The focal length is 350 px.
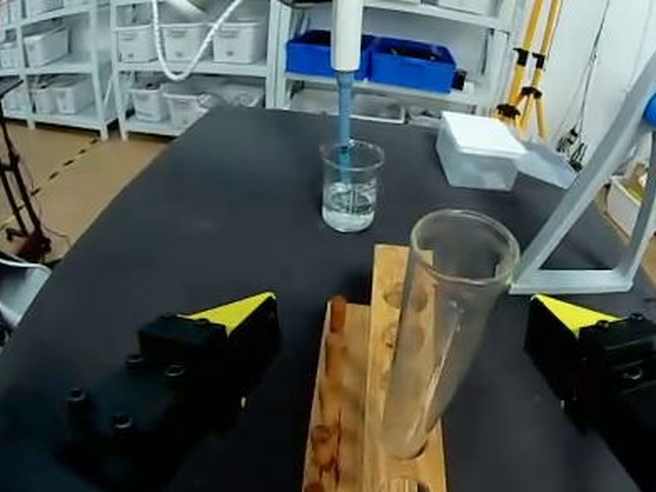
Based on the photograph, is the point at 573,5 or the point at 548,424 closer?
the point at 548,424

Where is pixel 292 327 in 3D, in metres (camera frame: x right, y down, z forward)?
(-0.031, 0.069, 0.290)

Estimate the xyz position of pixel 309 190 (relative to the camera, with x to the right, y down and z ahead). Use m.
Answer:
(-0.024, -0.069, 0.442)

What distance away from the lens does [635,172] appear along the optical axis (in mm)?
1491

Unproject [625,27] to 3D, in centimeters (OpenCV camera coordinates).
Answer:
(201.9, -145.7, 141.8)

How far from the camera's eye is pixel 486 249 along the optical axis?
6.6 centimetres

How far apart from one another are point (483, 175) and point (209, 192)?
0.37 meters

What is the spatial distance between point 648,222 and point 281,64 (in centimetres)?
176.3

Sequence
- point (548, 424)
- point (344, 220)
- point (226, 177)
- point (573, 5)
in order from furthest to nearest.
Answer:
point (573, 5), point (226, 177), point (344, 220), point (548, 424)

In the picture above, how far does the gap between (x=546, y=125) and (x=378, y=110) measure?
125.8 cm

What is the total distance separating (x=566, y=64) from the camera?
171.5 centimetres

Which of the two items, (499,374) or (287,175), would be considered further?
(287,175)

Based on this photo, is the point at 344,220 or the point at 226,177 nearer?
the point at 344,220

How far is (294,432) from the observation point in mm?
222

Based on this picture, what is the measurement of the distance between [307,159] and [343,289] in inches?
9.75

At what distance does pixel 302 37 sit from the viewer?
172.9 centimetres

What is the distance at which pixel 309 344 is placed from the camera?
27.9cm

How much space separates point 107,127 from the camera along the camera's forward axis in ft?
7.44

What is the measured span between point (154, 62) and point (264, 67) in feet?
2.45

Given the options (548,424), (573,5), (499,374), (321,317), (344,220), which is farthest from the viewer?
(573,5)

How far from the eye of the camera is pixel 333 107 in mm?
1932

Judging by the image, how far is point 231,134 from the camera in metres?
0.55

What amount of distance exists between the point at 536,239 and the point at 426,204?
166mm
